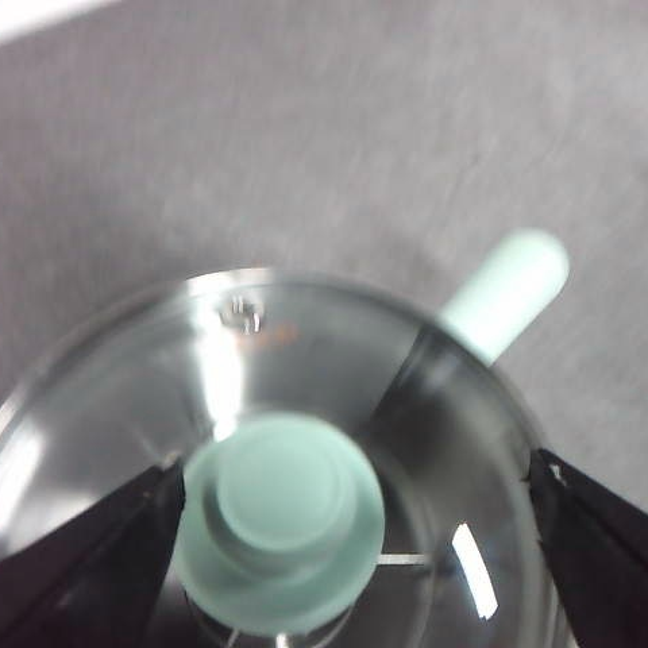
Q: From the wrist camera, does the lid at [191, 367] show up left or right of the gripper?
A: I'd say left.
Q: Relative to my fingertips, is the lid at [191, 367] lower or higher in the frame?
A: In the frame, the lid at [191, 367] appears higher than the fingertips.
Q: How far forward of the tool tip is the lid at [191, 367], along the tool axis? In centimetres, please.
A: 6.9 centimetres or so.
